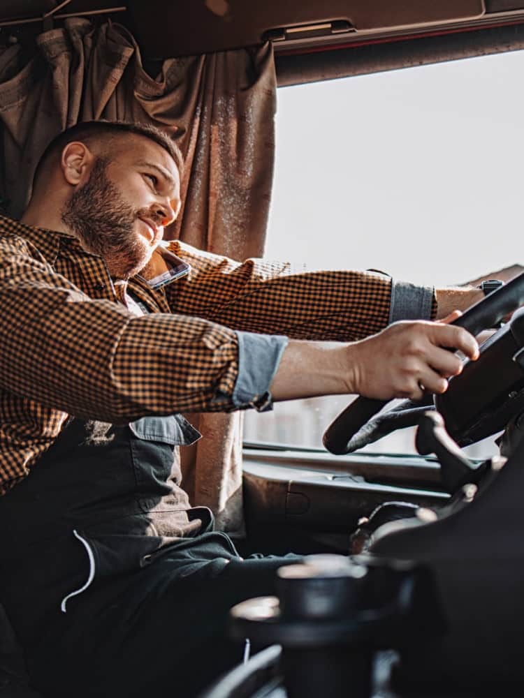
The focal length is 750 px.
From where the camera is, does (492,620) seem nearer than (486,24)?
Yes

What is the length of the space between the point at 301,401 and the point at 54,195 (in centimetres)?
96

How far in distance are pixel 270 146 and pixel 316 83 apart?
25 centimetres

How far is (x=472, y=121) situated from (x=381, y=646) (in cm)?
181

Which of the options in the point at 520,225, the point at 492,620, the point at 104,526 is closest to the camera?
the point at 492,620

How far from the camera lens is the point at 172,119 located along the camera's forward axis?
7.81ft

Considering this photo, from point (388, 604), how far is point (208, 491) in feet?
5.61

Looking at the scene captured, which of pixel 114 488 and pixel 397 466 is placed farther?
pixel 397 466

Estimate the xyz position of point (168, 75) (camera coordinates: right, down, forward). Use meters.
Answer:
(-0.30, -0.88, 2.40)

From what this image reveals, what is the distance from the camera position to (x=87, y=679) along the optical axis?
3.50ft

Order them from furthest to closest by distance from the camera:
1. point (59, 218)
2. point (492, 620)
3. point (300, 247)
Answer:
point (300, 247) → point (59, 218) → point (492, 620)

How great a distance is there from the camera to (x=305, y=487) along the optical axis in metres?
1.98

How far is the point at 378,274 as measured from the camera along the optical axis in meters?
1.61

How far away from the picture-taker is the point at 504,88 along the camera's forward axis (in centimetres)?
204

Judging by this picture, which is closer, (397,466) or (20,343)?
(20,343)

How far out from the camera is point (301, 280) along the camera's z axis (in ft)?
5.37

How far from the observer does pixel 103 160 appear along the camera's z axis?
1.70 m

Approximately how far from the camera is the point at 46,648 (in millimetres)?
1121

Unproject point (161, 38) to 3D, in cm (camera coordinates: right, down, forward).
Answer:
(-31, -96, 232)

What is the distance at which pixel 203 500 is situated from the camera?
2182 mm

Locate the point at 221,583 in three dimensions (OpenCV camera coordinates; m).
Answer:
(-0.06, 0.35, 1.10)

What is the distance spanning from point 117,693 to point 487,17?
1919mm

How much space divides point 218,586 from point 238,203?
1457 mm
